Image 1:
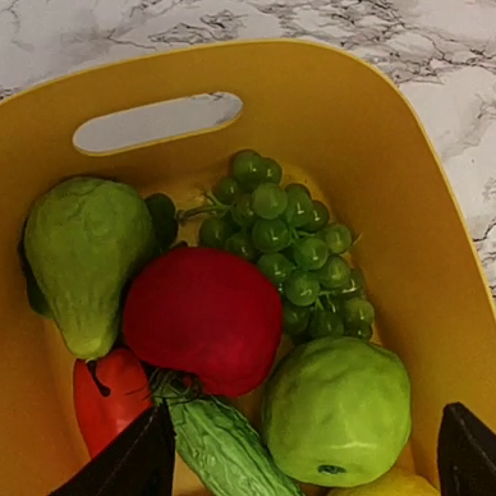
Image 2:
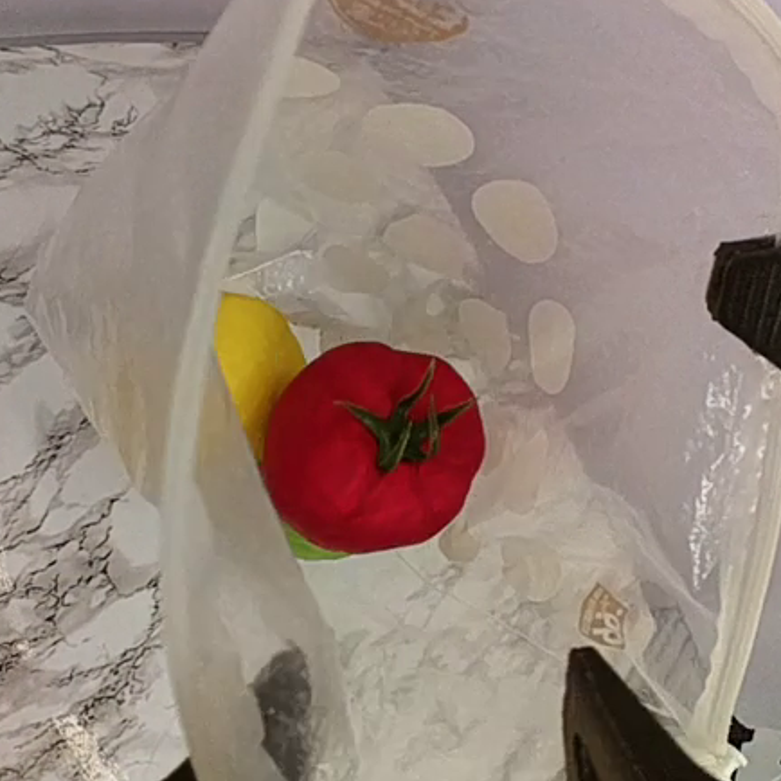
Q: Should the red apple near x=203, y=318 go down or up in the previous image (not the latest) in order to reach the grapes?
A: up
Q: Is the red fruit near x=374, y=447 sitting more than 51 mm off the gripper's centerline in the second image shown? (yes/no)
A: no
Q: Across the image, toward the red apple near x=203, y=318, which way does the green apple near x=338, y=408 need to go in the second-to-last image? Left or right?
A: left
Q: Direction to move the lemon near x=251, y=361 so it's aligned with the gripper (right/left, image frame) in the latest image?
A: right
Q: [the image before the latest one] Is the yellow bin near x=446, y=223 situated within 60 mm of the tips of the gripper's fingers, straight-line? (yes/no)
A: no
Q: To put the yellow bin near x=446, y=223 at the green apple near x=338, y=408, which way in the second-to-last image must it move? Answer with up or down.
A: down
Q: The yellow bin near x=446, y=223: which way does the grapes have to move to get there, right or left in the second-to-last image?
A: right
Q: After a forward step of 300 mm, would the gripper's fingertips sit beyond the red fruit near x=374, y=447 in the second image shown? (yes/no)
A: yes
